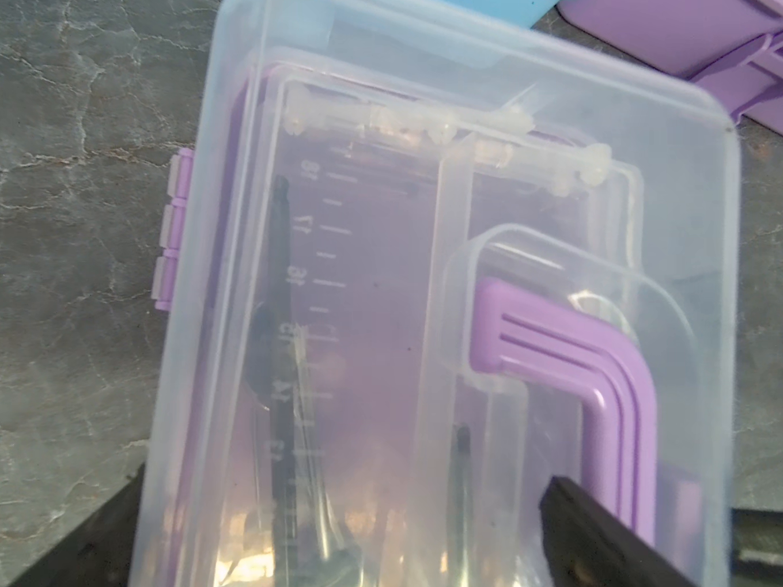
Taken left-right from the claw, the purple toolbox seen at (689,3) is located 192 mm to the right.
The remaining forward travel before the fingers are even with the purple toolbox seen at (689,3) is 189 mm.
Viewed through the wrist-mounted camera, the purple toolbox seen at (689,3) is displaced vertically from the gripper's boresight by 121 mm up.
